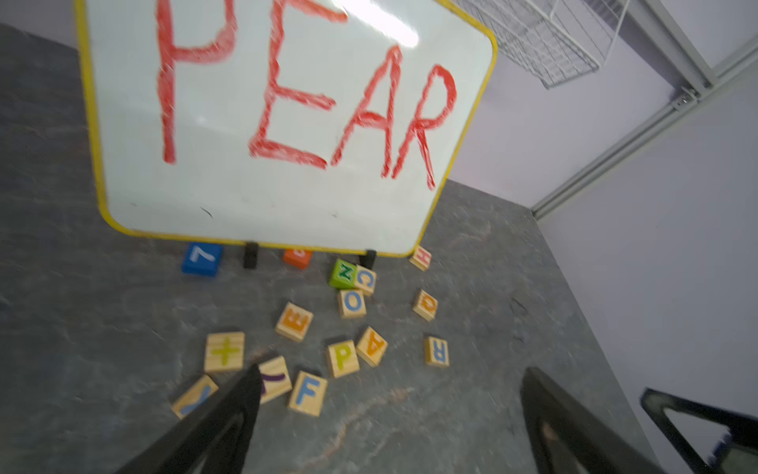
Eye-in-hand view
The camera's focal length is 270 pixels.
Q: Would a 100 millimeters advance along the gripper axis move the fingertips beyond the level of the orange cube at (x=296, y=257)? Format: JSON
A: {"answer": false}
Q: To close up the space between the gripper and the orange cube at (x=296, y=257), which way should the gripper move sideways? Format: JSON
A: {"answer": "left"}
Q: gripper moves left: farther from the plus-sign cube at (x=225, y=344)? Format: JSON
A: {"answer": false}
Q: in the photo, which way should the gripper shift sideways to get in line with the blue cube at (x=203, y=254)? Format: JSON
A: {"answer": "left"}
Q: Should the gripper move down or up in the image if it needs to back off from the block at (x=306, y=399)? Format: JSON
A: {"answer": "up"}
